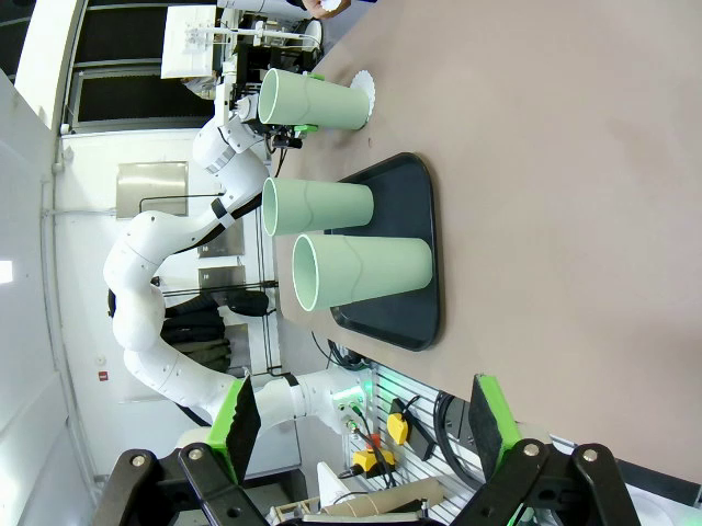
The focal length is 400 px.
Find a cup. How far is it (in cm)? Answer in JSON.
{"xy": [337, 269], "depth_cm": 41.6}
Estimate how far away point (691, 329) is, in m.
0.208
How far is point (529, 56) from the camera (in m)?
0.313
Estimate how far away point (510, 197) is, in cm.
36.6
